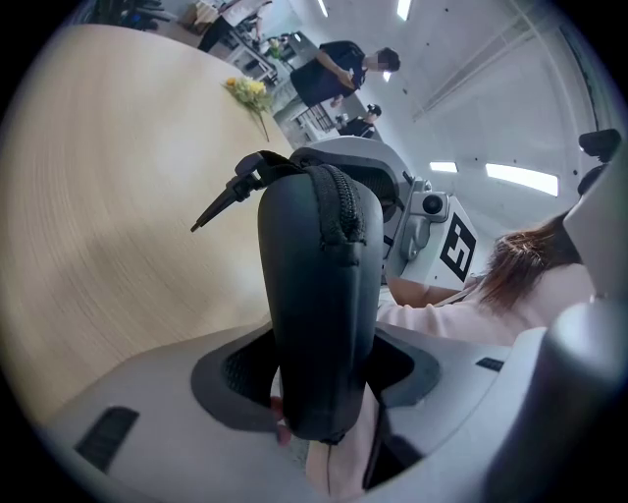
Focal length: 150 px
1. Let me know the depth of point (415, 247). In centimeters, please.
12.6
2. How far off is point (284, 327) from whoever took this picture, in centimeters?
7.3
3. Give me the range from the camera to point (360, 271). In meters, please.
0.066
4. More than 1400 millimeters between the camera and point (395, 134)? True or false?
True
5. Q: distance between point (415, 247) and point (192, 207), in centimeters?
30.0
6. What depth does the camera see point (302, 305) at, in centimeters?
6.9
